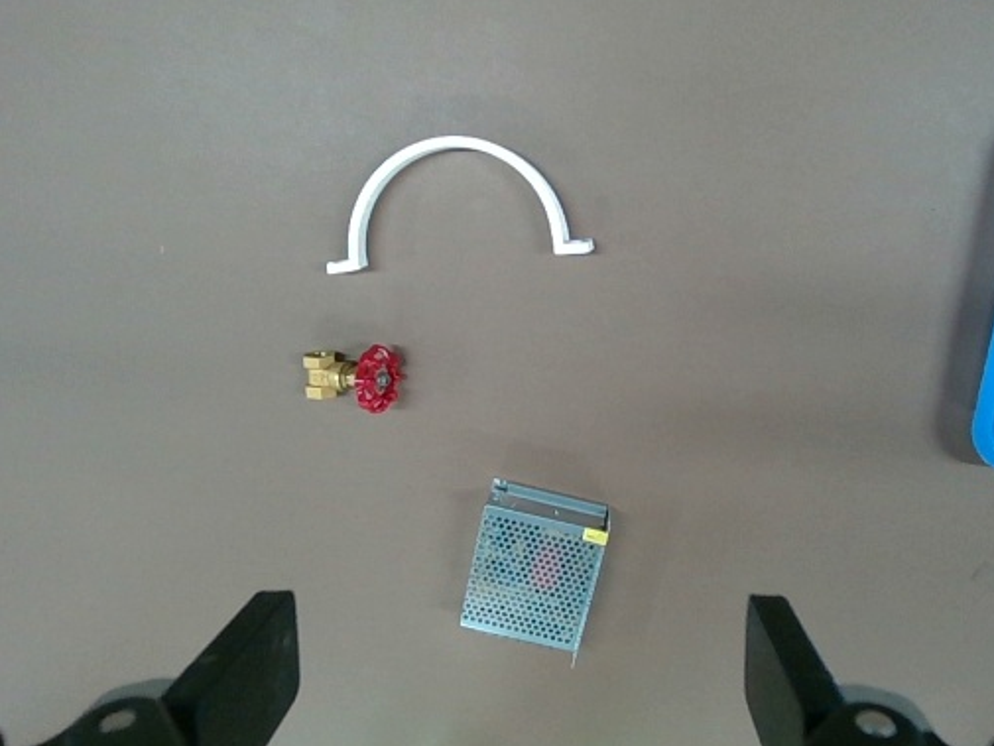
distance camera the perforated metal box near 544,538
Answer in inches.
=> 23.4 in
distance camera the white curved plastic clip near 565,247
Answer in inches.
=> 21.7 in
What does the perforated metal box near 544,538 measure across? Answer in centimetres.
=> 9.8 cm
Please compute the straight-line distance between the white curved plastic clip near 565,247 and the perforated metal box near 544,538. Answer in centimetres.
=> 22.6 cm
